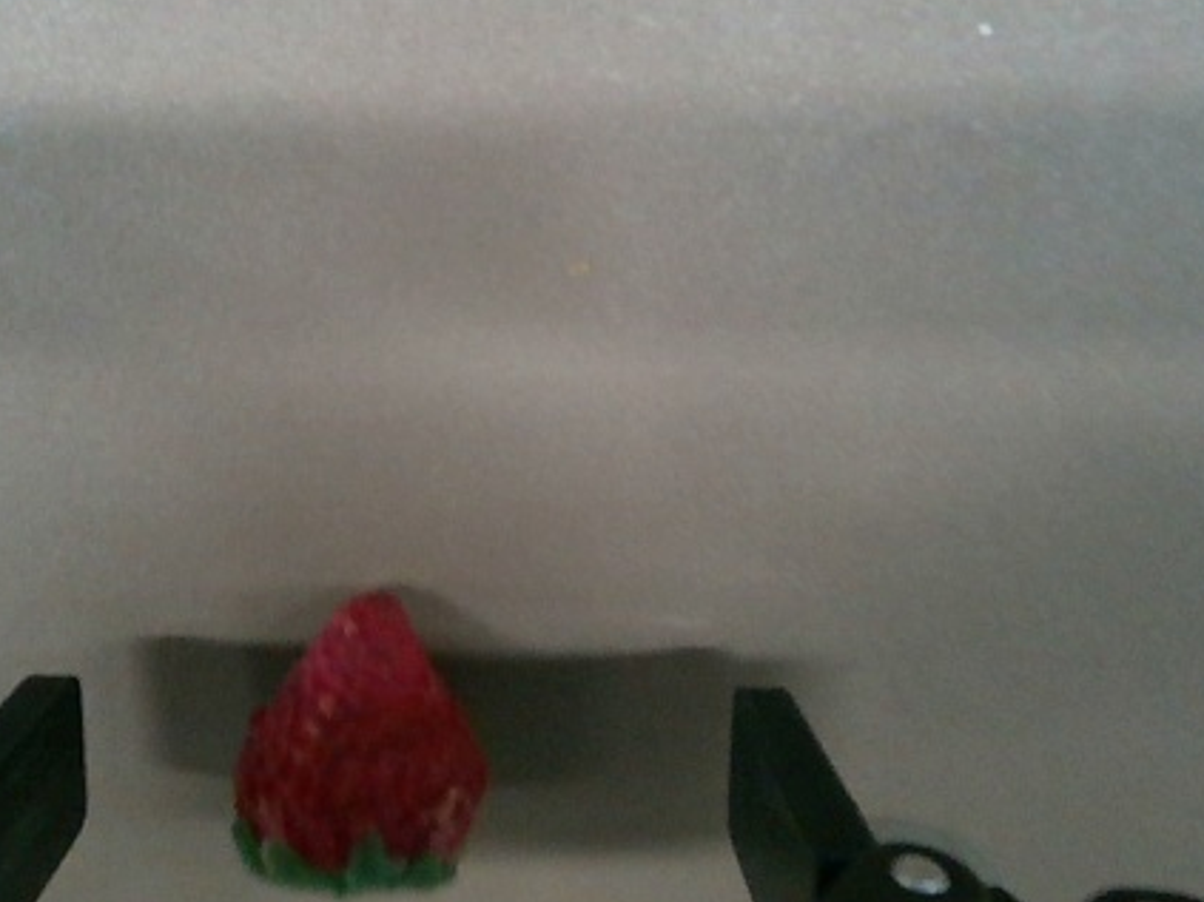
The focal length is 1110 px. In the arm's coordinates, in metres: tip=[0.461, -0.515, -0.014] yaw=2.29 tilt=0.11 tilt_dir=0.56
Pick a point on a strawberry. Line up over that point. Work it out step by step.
Strawberry: at (360, 772)
Spot straight below the gripper: (409, 747)
Offset right in the image: about -0.004 m
Offset up in the image: about 0.012 m (as if seen from straight overhead; perspective puts the point's pixel below the landing spot)
Image right, in the arm's axes = (cos(yaw), sin(yaw)) = (cos(2.29), sin(2.29)) = (-0.659, 0.752)
Image up, in the arm's axes = (-sin(yaw), cos(yaw)) = (-0.752, -0.659)
Move = offset right * image right + offset up * image up = -0.004 * (-0.659, 0.752) + 0.012 * (-0.752, -0.659) = (-0.006, -0.011) m
Target = tip + move = (0.461, -0.515) + (-0.006, -0.011) = (0.455, -0.526) m
Distance to move = sqrt((-0.006)^2 + (-0.011)^2) = 0.013 m
Lined up already (within 0.02 m)? 0.013 < 0.02, so yes
